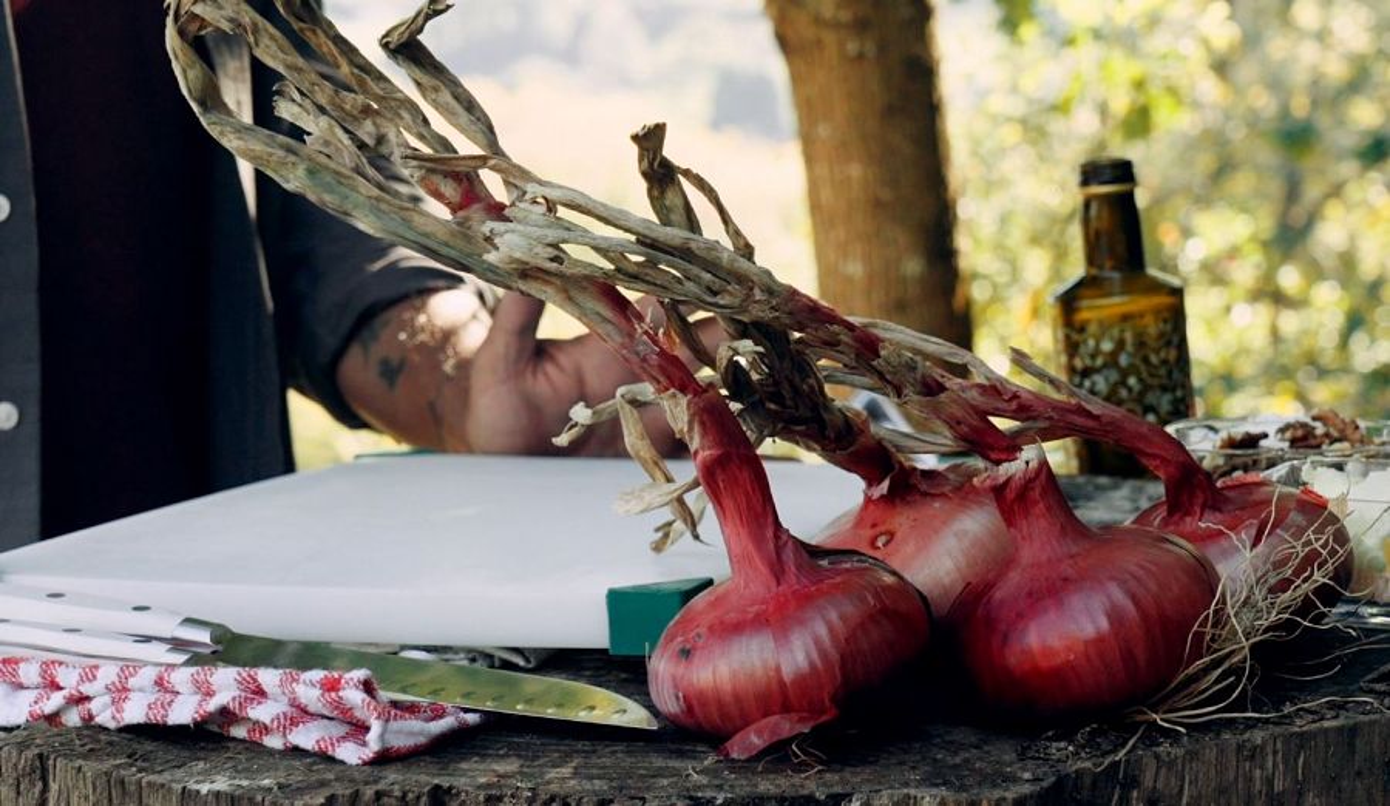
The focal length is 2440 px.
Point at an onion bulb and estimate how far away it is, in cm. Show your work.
Pixel: (774, 613)
Endpoints: (712, 391), (802, 731)
Apparent span = √((802 - 712)² + (731 - 391)²) = 352 px
Real span ≈ 11.3 cm
Depth = focal length × real span / apparent span = 2440 × 11.3 / 352 = 78.3 cm
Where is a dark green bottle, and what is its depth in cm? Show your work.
Pixel: (1122, 318)
Endpoints: (1103, 158), (1140, 473)
Apparent span = √((1140 - 1103)² + (473 - 158)²) = 317 px
Real span ≈ 15.9 cm
Depth = focal length × real span / apparent span = 2440 × 15.9 / 317 = 122.4 cm
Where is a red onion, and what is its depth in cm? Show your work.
Pixel: (1191, 493)
Endpoints: (944, 348), (1349, 582)
Apparent span = √((1349 - 944)² + (582 - 348)²) = 468 px
Real span ≈ 16.3 cm
Depth = focal length × real span / apparent span = 2440 × 16.3 / 468 = 85.0 cm
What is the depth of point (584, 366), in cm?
119.2
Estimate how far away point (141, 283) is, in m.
1.414
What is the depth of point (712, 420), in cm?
81.0
